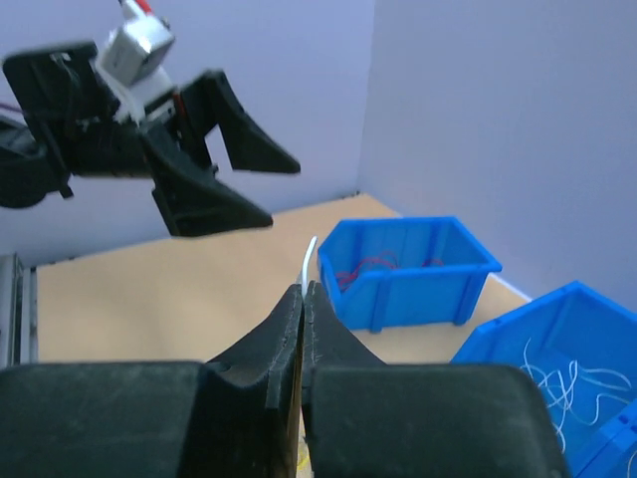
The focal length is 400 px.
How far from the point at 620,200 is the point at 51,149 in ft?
2.178

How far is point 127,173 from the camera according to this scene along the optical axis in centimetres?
35.3

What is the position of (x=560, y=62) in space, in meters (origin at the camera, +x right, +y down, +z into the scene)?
(0.336, -0.250, 0.543)

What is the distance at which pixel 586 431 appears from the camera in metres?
0.454

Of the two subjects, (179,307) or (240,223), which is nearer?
(240,223)

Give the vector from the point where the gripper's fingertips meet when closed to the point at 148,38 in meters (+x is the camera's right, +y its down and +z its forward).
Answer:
(-0.116, -0.163, 0.126)

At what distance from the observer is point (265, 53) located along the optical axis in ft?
2.426

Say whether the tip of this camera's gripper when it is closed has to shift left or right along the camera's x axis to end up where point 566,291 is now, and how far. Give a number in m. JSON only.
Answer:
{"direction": "right", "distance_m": 0.328}

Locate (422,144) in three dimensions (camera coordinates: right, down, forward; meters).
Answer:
(0.207, -0.197, 0.798)

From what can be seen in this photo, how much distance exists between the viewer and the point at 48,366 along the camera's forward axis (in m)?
0.034

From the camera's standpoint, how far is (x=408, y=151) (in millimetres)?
836

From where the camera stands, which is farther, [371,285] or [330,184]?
[330,184]

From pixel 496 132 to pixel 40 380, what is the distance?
72.4 cm

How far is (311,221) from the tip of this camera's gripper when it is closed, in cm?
70.2

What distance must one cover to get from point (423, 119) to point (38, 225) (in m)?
0.735

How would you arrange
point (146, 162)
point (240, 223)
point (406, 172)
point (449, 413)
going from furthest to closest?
point (406, 172) → point (240, 223) → point (146, 162) → point (449, 413)

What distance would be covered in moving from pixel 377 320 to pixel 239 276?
0.829ft

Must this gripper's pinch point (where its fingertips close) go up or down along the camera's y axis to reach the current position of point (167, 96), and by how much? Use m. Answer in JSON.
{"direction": "up", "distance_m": 0.142}

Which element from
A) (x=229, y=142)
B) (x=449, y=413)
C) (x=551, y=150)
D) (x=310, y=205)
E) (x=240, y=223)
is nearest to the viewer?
(x=449, y=413)

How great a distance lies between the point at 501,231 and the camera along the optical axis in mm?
692

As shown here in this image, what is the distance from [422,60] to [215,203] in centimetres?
59.9

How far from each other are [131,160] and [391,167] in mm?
648

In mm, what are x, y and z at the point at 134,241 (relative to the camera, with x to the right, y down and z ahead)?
(-370, 0, 781)

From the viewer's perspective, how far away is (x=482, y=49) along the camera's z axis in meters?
0.636

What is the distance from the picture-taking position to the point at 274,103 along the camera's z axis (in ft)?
2.610

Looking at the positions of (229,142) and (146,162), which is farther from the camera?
(229,142)

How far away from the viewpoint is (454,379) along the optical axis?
0.108 ft
